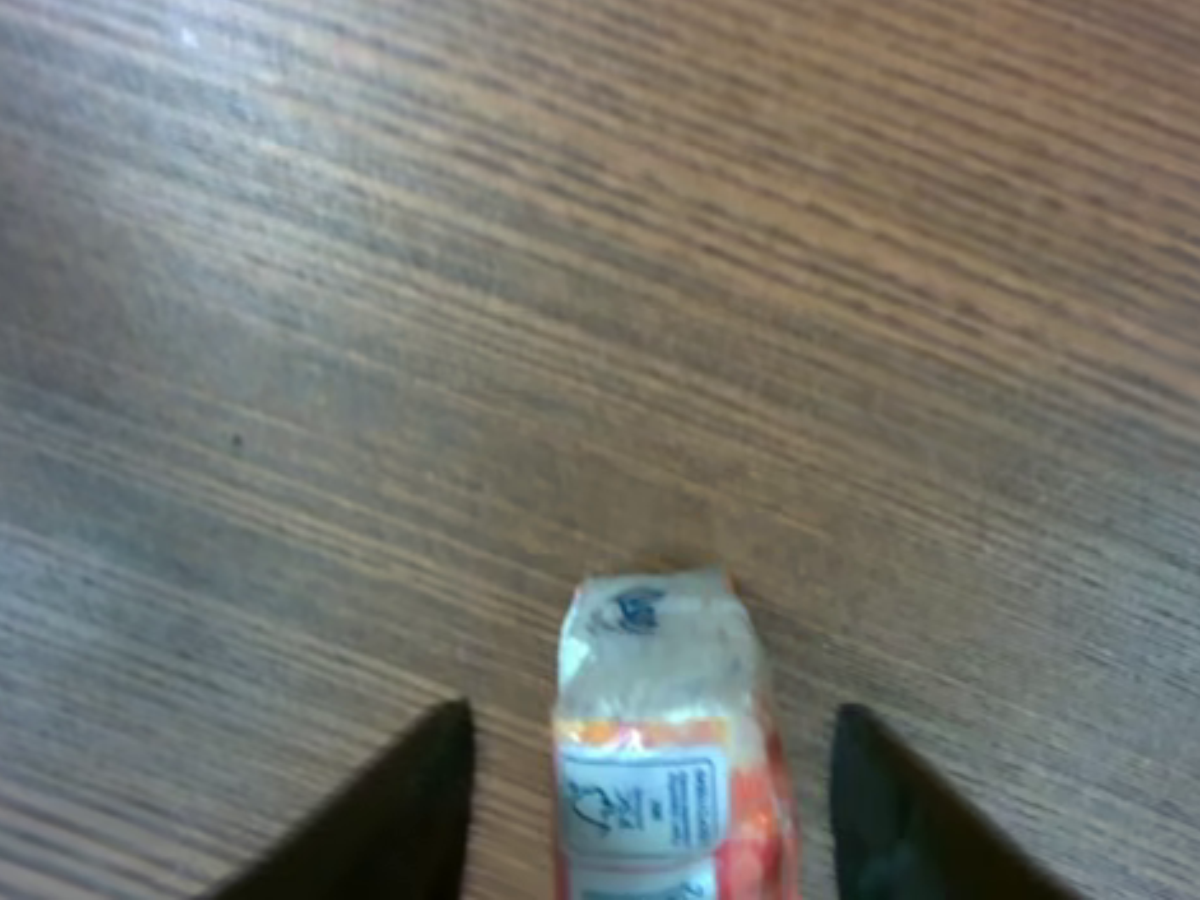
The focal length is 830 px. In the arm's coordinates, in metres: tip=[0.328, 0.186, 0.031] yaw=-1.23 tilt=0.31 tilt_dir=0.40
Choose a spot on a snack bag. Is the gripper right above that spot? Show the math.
Snack bag: at (673, 783)
Going straight down, the gripper lands at: (649, 743)
Gap right in the image ~ 0.003 m
Gap up in the image ~ 0.001 m
Image right, in the arm's axes = (cos(yaw), sin(yaw)) = (cos(-1.23), sin(-1.23)) = (0.334, -0.942)
Image up, in the arm's axes = (-sin(yaw), cos(yaw)) = (0.942, 0.334)
Move = gap right * image right + gap up * image up = 0.003 * (0.334, -0.942) + 0.001 * (0.942, 0.334) = (0.002, -0.002) m
Target = tip + move = (0.328, 0.186) + (0.002, -0.002) = (0.330, 0.184) m
Distance to move = sqrt(0.002**2 + (-0.002)**2) = 0.003 m
Lined up (within 0.02 m)? 0.003 < 0.02, so yes
